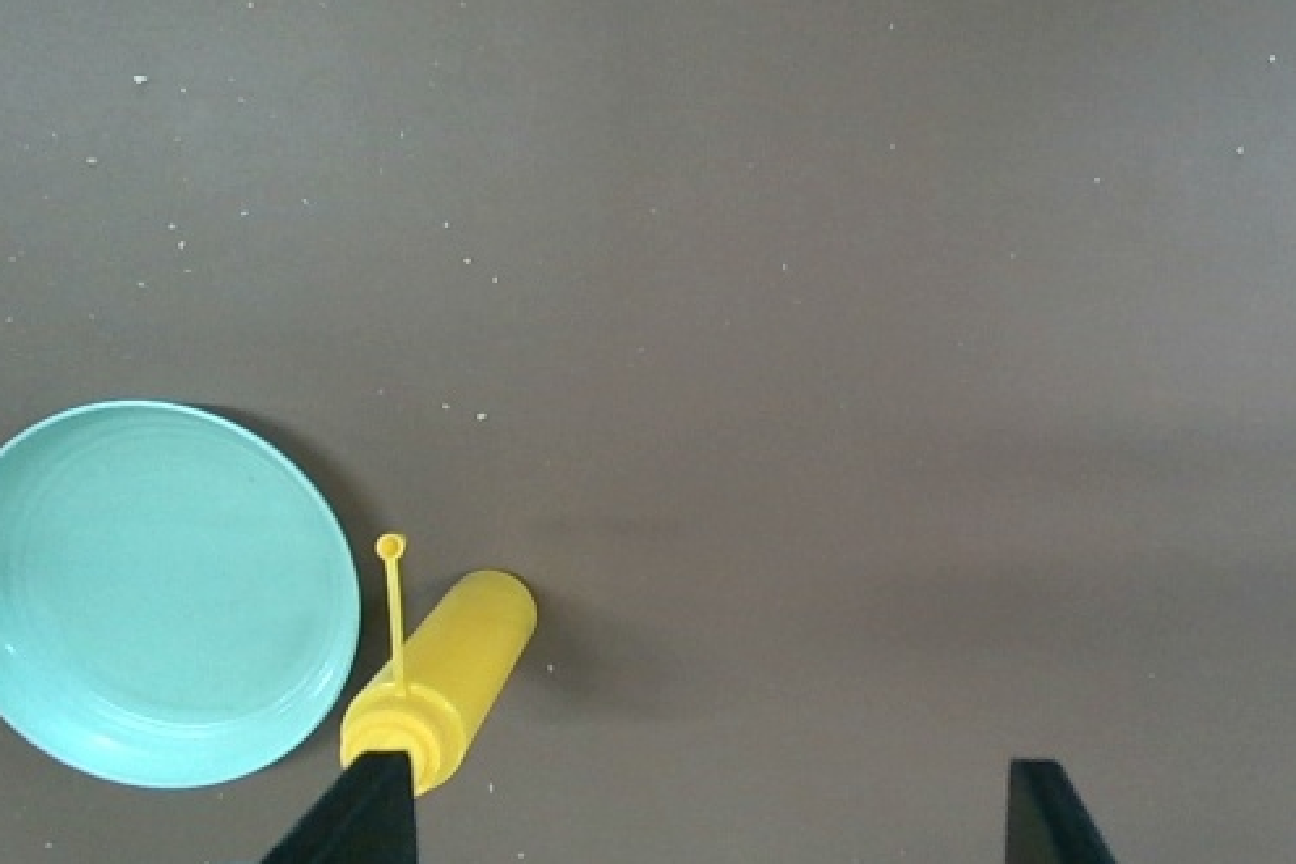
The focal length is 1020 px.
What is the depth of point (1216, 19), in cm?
48.9
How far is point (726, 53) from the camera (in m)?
0.484
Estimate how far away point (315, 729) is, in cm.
50.6
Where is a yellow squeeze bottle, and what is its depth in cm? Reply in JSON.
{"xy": [422, 708], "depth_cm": 37.7}
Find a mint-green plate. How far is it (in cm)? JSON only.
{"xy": [155, 603], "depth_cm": 51.3}
